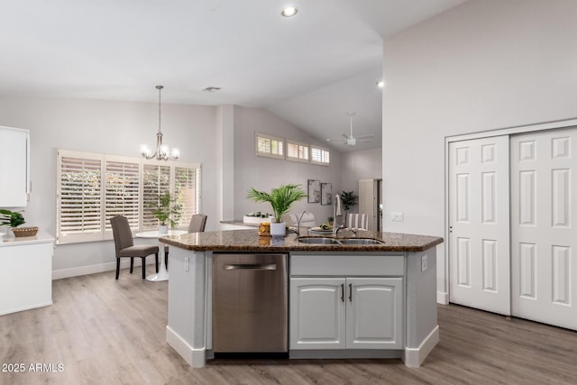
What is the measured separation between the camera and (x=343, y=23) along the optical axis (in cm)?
398

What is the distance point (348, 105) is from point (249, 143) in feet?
8.05

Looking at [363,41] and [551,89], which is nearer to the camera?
[551,89]

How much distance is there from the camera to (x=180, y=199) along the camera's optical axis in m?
6.68

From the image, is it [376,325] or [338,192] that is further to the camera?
[338,192]

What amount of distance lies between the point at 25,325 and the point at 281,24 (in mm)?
4181

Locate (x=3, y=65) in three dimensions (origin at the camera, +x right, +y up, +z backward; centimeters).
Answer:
(-324, 145, -376)

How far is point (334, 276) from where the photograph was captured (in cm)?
253

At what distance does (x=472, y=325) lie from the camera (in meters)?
3.30

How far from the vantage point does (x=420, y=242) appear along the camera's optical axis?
8.61 feet

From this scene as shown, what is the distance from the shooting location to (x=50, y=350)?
2.76 m

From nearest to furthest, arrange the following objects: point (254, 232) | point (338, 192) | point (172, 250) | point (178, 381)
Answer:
point (178, 381) → point (172, 250) → point (254, 232) → point (338, 192)

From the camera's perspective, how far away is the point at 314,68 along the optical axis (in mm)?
5465

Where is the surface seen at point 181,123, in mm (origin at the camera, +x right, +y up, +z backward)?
(-2173, 1393, -6719)

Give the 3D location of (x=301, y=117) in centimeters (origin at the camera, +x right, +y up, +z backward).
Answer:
(34, 195, -859)

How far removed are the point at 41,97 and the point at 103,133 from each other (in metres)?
0.96

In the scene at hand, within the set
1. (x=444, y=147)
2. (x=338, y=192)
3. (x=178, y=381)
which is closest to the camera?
(x=178, y=381)

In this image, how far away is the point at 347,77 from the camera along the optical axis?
6219 millimetres

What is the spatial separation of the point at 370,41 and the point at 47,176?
5.20m

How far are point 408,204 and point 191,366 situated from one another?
10.3 feet

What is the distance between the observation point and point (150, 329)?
3203 millimetres

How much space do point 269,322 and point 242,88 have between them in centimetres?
471

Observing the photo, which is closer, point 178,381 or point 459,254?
point 178,381
